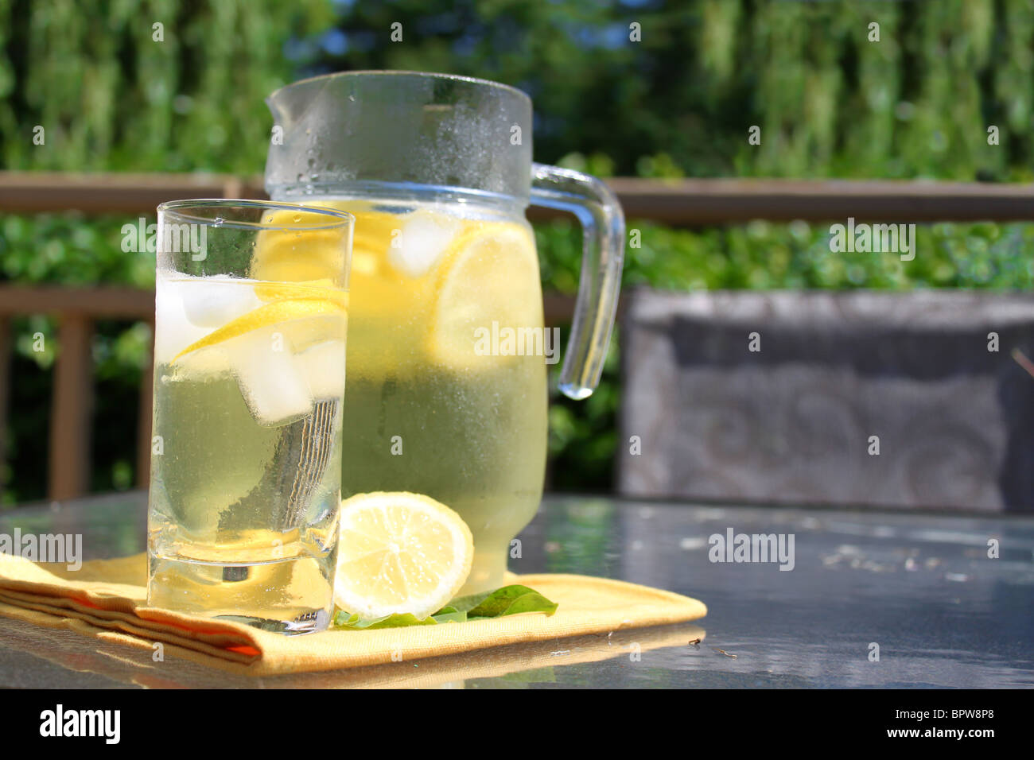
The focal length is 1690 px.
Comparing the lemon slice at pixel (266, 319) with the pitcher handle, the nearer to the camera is the lemon slice.
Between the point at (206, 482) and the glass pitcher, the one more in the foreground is the point at (206, 482).
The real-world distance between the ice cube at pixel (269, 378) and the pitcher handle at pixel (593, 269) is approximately 215 mm.
